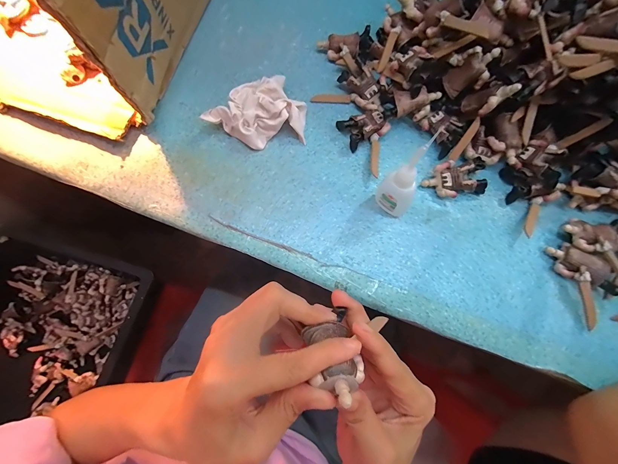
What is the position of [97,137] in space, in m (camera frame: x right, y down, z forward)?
(-0.225, -0.100, 0.283)

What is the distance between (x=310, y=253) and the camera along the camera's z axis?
0.265 metres

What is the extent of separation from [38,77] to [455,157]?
464mm

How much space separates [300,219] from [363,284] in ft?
0.296

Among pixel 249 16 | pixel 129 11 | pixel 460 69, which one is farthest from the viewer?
pixel 249 16

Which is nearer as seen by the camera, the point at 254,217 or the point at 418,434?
the point at 418,434

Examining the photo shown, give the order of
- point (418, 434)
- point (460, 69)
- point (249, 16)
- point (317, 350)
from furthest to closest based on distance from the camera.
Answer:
1. point (249, 16)
2. point (460, 69)
3. point (418, 434)
4. point (317, 350)

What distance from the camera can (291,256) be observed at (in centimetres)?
26.4

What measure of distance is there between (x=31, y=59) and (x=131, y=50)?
167mm

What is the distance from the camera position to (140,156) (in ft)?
0.928

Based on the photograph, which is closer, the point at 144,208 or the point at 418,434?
the point at 418,434

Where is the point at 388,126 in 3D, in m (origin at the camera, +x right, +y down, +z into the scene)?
(0.085, -0.112, 0.282)

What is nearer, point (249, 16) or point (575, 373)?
point (575, 373)

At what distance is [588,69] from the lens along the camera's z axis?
0.708ft

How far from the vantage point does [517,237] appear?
0.268 m

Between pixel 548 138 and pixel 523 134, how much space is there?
0.034m

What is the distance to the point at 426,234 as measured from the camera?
268 millimetres

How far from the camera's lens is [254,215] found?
0.895 feet

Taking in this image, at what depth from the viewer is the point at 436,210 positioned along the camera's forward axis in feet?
0.896

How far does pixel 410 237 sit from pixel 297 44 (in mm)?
265

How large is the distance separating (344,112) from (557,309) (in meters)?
0.293

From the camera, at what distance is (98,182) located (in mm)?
277

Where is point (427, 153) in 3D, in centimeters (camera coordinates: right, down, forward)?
(13.0, -8.6, 29.2)
